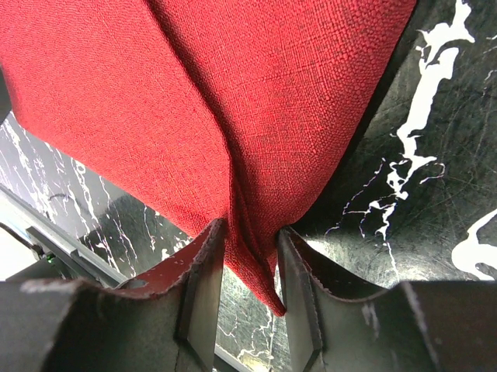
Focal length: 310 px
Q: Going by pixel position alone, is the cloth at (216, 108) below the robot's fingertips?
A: No.
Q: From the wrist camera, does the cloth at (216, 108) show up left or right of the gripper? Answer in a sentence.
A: In this image, the cloth at (216, 108) sits on the gripper's left.
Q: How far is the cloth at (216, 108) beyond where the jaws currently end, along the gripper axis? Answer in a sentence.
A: In the gripper's forward direction, the gap from the tips to the cloth at (216, 108) measures 0.9in.
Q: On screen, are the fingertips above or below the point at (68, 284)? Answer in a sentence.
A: In the 2D image, the fingertips are above the point at (68, 284).
